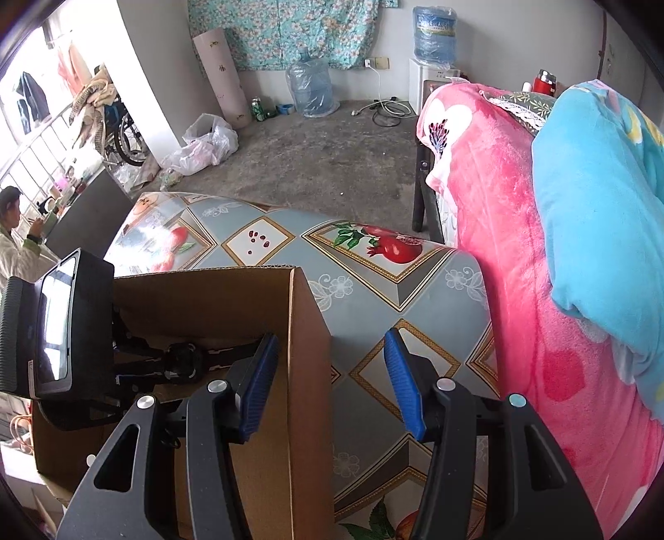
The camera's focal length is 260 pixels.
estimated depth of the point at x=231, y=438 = 0.064 meters
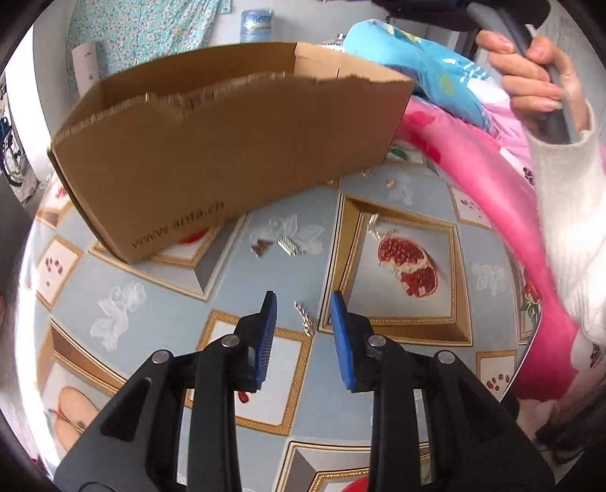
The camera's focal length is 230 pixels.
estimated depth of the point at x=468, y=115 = 0.395 meters
